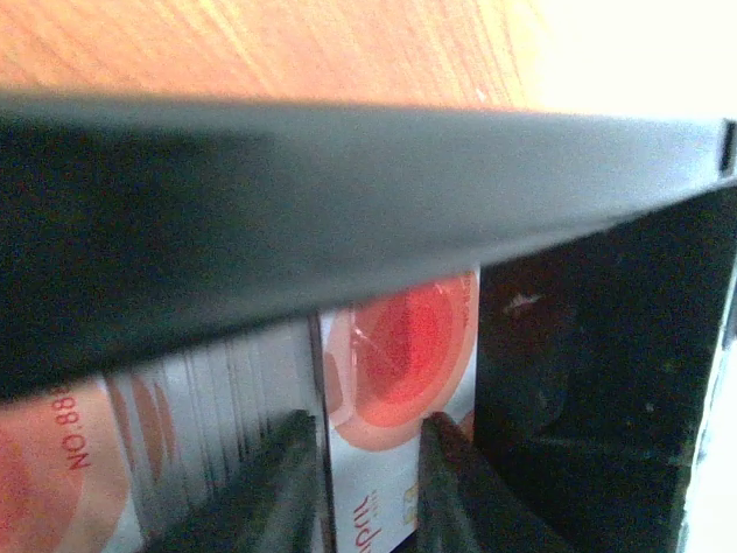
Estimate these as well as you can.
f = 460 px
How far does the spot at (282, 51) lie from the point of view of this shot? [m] Estimated at 0.099m.
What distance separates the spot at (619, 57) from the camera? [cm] I'd say 19.9cm.
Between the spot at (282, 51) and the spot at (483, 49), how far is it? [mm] Straight line: 72mm.
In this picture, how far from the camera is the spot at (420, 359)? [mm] Roughly 132mm.
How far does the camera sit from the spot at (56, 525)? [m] 0.087m or so.
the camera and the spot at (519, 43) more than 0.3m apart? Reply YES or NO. NO
